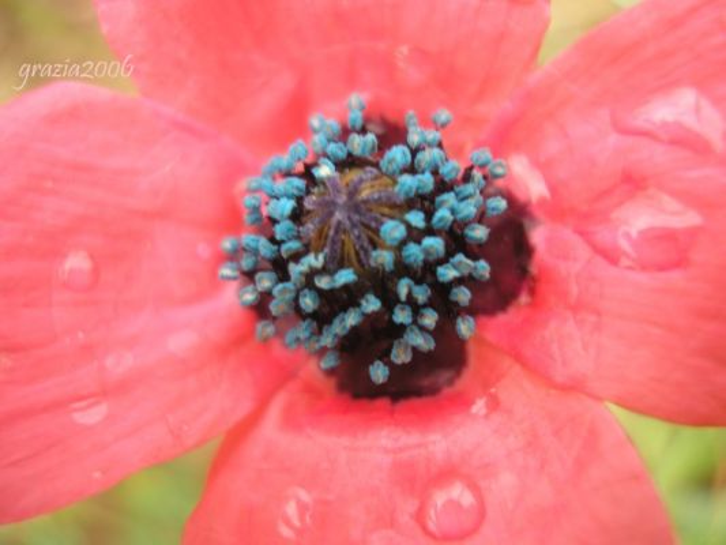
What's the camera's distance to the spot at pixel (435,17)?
4.0 inches.
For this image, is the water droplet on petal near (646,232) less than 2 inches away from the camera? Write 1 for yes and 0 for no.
0
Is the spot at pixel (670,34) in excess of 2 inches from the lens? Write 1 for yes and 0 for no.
1
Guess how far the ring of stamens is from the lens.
3.9 inches.
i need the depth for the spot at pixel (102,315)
4.0 inches.
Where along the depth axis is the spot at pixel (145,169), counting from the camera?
4.1 inches.
